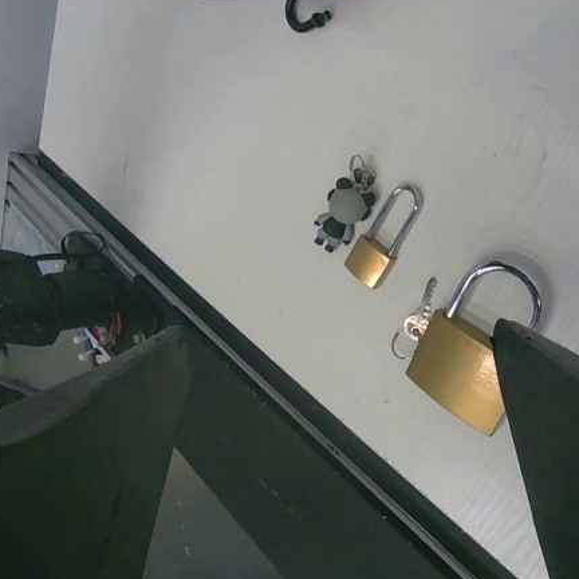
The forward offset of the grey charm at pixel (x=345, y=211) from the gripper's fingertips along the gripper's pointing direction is 17.6cm.
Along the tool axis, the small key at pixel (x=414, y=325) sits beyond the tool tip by 11.2cm.
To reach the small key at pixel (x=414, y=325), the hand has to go right.
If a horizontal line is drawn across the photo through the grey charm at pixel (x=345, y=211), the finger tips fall below it.
